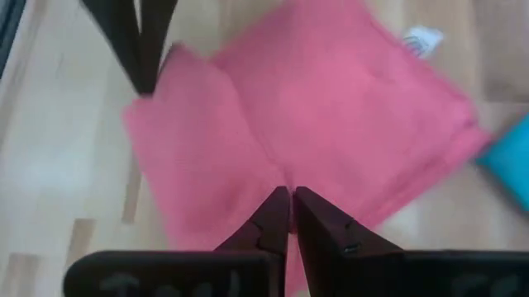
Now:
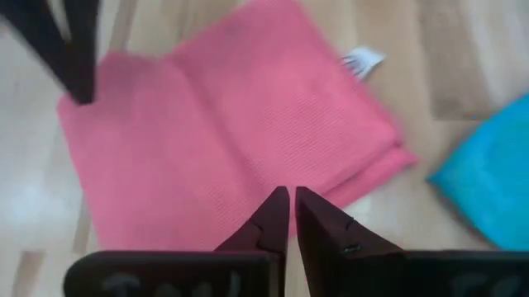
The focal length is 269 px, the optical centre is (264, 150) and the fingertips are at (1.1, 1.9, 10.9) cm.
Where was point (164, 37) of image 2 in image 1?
[209, 36]
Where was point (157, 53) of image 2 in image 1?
[202, 50]
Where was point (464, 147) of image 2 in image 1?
[514, 130]
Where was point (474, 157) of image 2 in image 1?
[524, 141]
